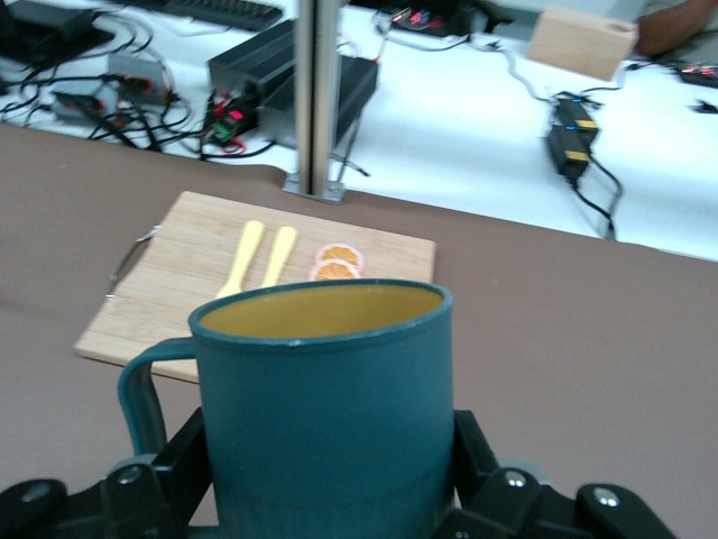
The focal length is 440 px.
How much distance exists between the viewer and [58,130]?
64.3 cm

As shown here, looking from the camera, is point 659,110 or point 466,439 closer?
point 466,439

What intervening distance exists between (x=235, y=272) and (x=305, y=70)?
23.7 cm

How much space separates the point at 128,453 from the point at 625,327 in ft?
1.75

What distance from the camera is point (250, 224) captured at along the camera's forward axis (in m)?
0.52

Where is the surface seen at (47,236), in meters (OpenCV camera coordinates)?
(-0.371, -0.045, 0.508)

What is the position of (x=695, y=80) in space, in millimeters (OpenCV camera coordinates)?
(778, -454, 1010)

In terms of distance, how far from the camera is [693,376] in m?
0.47

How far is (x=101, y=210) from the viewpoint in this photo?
543 mm

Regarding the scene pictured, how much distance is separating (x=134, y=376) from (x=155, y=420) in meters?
0.02

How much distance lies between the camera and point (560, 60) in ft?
3.19

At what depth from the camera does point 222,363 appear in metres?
0.11

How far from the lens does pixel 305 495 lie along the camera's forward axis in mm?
107

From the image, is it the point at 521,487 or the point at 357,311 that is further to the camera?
the point at 357,311

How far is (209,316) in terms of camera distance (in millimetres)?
138

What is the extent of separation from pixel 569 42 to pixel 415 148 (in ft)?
1.75

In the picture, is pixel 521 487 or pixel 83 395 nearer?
pixel 521 487
